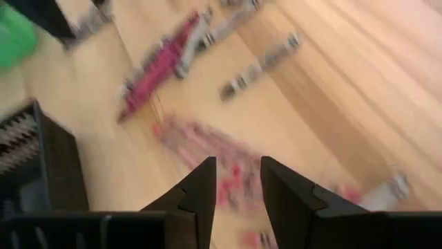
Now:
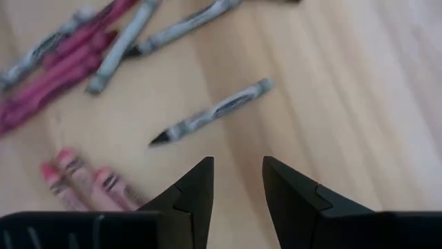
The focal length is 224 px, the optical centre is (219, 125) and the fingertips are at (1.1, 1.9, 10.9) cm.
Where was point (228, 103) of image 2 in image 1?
[271, 58]
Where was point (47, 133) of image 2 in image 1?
[154, 109]
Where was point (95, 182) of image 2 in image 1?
[188, 132]
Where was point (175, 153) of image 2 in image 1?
[243, 104]
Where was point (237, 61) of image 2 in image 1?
[271, 33]
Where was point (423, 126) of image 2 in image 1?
out of view
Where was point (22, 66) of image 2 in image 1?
[138, 73]
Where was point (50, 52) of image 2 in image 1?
[152, 62]
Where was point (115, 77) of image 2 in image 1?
[192, 66]
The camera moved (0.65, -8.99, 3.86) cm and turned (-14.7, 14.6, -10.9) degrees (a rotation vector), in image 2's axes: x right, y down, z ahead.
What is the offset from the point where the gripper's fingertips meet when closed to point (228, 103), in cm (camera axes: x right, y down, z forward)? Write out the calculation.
Same point in image 1: (271, 58)
Lens distortion: small
Without the rotation = (271, 58) rotated by (14.7, -14.6, 10.9) degrees = (234, -1)
Parallax in y = -1 - 103 = -104 px
Pixels from centre = -1 - 125 = -126 px
Depth = (focal length * move down - pixels from centre * move ahead) / parallax = (224 * (-8.99) - (-126) * 3.86) / (-104) = (-2013.76 - (-486.36)) / (-104) = -1527.4 / (-104) = 14.7 cm
Right of the camera = (x - centre x) * depth / focal length = (228 - 219) * 14.7 / 224 = 0.6 cm
Down from the camera = (y - centre y) * depth / focal length = (103 - 125) * 14.7 / 224 = -1.4 cm
Offset = (right, down, depth) - fingertips = (0.6, -1.4, 14.7) - (1.1, 1.9, 10.9) = (-0.5, -3.3, 3.8) cm
Between the fingers? no
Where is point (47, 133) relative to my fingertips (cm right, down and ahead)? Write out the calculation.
Same point in image 1: (154, 109)
Lens distortion: small
Without the rotation = (154, 109) rotated by (14.7, -14.6, 10.9) degrees = (90, 22)
Parallax in y = 22 - 133 = -111 px
Pixels from centre = 22 - 125 = -103 px
Depth = (focal length * move down - pixels from centre * move ahead) / parallax = (224 * (-8.99) - (-103) * 3.86) / (-111) = (-2013.76 - (-397.58)) / (-111) = -1616.18 / (-111) = 14.6 cm
Right of the camera = (x - centre x) * depth / focal length = (47 - 219) * 14.6 / 224 = -11.2 cm
Down from the camera = (y - centre y) * depth / focal length = (133 - 125) * 14.6 / 224 = 0.5 cm
Offset = (right, down, depth) - fingertips = (-11.2, 0.5, 14.6) - (1.1, 1.9, 10.9) = (-12.3, -1.4, 3.7) cm
Between the fingers? no
